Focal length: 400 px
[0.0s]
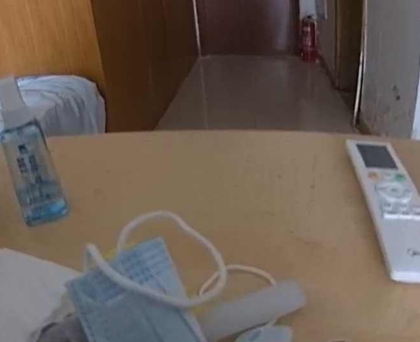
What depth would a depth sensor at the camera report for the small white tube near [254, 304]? 0.21 m
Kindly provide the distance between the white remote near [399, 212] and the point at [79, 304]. 0.23 m
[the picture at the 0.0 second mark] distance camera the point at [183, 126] 2.39 m
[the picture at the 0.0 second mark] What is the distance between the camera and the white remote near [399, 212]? 0.27 m
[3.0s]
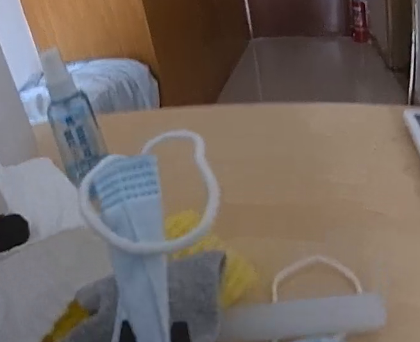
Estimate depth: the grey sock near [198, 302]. 0.16 m
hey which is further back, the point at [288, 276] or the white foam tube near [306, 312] The point at [288, 276]
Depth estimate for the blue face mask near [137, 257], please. 0.10 m
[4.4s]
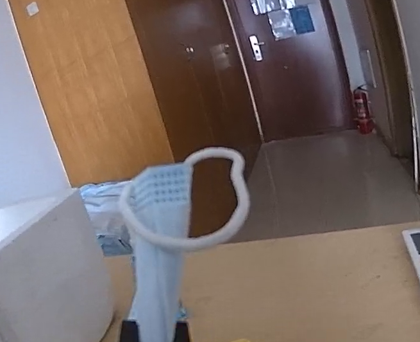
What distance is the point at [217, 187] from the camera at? 2.30 m
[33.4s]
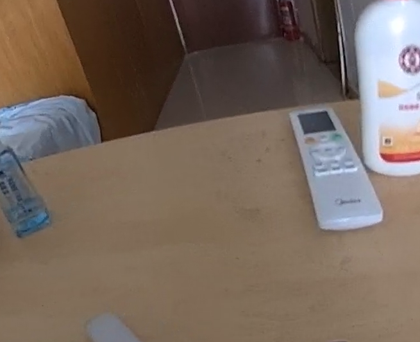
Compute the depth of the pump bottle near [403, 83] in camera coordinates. 0.27 m
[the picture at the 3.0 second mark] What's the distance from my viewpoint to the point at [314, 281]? 0.21 m
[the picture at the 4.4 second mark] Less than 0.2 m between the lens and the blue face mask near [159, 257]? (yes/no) Yes
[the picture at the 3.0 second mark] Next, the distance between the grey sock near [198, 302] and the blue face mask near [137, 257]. 0.07 m
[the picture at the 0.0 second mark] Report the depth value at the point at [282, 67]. 3.49 m
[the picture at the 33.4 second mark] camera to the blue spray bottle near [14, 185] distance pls 0.34 m
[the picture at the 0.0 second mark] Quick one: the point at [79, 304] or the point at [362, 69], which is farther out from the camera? The point at [362, 69]
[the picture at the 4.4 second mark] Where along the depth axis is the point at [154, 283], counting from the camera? 0.10 m
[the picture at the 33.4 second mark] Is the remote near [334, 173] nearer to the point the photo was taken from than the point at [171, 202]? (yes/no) Yes
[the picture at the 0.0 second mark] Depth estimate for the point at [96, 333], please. 0.13 m
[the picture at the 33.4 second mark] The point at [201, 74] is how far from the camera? 3.27 m
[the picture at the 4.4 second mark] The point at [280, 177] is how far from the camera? 3.06 m
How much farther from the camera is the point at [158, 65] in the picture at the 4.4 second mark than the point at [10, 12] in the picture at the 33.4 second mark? 0.34 m
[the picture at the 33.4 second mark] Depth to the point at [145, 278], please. 0.27 m
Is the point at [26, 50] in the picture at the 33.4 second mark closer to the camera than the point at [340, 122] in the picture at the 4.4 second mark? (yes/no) Yes
